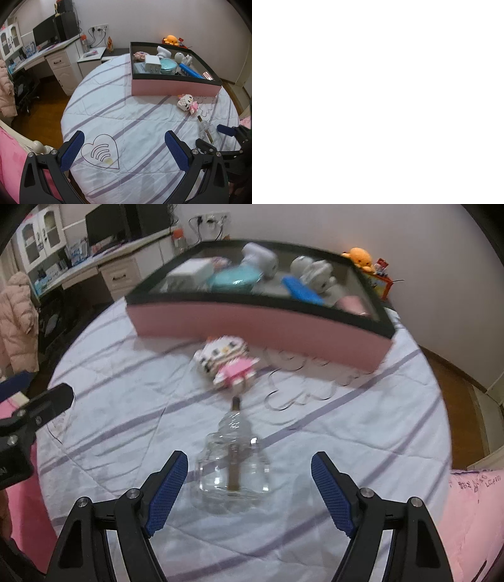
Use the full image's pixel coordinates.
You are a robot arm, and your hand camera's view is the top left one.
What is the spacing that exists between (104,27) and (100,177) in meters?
1.428

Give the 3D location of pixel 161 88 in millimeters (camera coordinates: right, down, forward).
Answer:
(84, -33, 203)

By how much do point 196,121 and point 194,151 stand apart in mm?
145

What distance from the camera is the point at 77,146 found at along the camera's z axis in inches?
3.54

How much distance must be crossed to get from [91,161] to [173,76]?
0.733 feet

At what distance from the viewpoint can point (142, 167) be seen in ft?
0.410

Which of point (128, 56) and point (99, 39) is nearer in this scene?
point (128, 56)

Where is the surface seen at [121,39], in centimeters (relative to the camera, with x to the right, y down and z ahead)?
(-3.0, -87.0, 113.0)

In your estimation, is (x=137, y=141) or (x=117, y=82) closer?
(x=137, y=141)

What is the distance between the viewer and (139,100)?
0.212 m

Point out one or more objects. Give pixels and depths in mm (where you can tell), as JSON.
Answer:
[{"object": "pink-sided tray", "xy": [173, 86], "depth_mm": 195}, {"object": "rose-gold tin", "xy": [208, 73]}, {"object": "white plug adapter", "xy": [152, 64], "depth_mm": 206}, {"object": "dark monitor", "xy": [45, 33]}, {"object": "round tabletop", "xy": [109, 100], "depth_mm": 214}, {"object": "white desk", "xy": [51, 58], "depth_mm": 756}]

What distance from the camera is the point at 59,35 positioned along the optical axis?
28.64 inches

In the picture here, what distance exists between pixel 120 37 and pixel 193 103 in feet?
4.280

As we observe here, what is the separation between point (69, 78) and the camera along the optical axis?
3.306ft

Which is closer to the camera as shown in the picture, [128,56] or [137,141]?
[137,141]

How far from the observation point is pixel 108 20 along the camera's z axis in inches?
35.45

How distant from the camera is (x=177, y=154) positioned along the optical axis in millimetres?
73

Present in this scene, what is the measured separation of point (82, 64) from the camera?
40.45 inches
